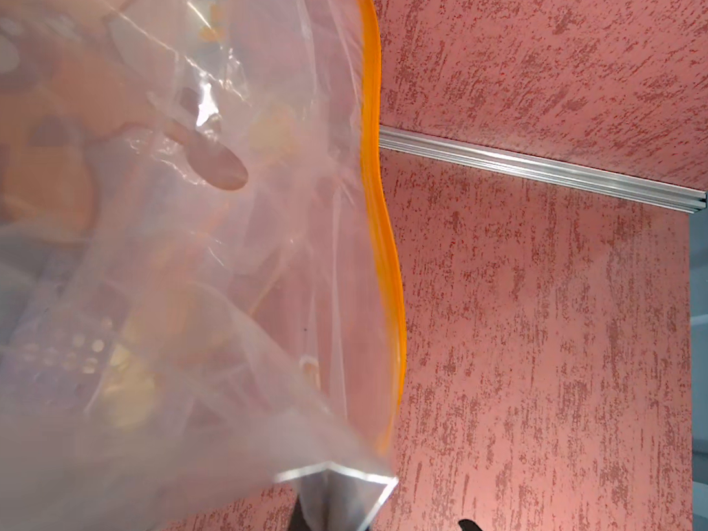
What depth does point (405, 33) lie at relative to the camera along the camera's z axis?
66.7 cm

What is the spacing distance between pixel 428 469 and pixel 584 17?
2.374 feet

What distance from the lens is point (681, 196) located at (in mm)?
952

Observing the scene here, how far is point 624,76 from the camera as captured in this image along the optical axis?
26.49 inches

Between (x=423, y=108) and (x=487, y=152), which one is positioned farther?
(x=487, y=152)

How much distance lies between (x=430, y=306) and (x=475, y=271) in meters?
0.119

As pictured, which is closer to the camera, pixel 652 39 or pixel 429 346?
pixel 652 39

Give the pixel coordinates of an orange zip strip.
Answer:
(381, 231)

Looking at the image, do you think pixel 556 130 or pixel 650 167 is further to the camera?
pixel 650 167

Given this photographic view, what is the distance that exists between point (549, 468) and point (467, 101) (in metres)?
0.650

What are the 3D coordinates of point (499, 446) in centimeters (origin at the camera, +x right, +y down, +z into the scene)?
(26.7, 31.3, 84.7)

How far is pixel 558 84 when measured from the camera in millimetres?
716

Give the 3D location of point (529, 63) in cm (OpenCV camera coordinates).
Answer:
(27.0, -29.5, 68.1)

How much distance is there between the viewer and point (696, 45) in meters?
0.595

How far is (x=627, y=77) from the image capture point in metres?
0.672

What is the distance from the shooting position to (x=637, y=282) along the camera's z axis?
936 millimetres

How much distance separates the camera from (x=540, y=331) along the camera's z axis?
89.9cm

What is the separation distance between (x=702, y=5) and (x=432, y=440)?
0.724 meters
